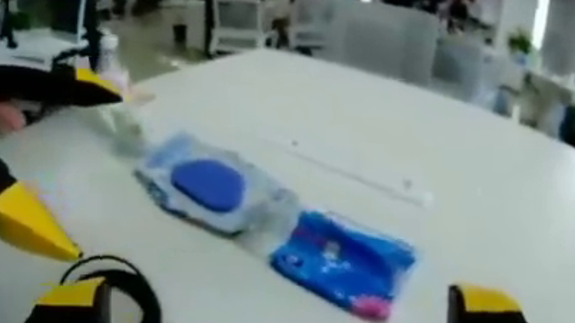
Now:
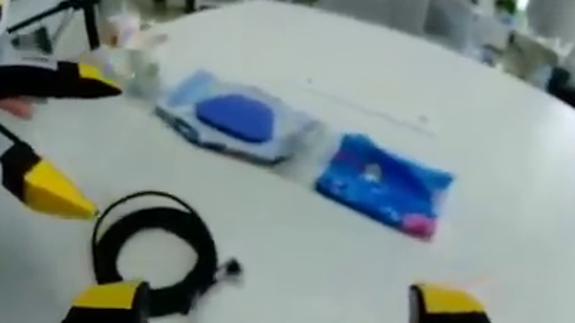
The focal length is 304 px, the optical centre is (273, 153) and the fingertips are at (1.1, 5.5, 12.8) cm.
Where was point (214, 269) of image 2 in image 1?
out of view
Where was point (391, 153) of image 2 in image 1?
[350, 231]
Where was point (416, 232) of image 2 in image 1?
[369, 315]
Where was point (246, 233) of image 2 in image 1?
[193, 305]
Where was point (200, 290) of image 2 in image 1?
out of view
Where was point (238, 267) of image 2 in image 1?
out of view
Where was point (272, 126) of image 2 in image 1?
[241, 194]
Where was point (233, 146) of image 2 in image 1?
[196, 215]
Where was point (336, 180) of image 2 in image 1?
[292, 256]
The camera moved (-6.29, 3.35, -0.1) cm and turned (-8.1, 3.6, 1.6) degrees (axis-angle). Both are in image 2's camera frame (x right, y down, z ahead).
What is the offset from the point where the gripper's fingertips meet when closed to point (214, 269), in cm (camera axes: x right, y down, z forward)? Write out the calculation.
Same point in image 1: out of view, so can't triangulate
Depth by eye ≈ 22.0 cm
Right of the camera ≈ -4.6 cm
Down from the camera ≈ 9.0 cm
From the fingertips = (right, down, depth) - fingertips = (-4.6, 9.0, 22.0) - (1.1, 5.5, 12.8) = (-5.7, 3.5, 9.2) cm
Between the fingers? no
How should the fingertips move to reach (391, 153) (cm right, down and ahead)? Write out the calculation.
Same point in image 1: (350, 231)
Lens distortion: small
Corrected for the turn = (350, 231) rotated by (8.1, -3.6, -1.6) degrees = (330, 184)
Shift in x = 330 - 391 = -61 px
Pixels from centre = 330 - 273 = 57 px
Depth = (focal length * move right - pixels from centre * move ahead) / shift = (304 * (-6.29) - 57 * (-0.1)) / (-61) = (-1912.16 - (-5.7)) / (-61) = -1906.46 / (-61) = 31.3 cm
Right of the camera ≈ 12.8 cm
Down from the camera ≈ 0.0 cm
From the fingertips = (right, down, depth) - fingertips = (12.8, 0.0, 31.3) - (1.1, 5.5, 12.8) = (11.7, -5.5, 18.5) cm
Between the fingers? no
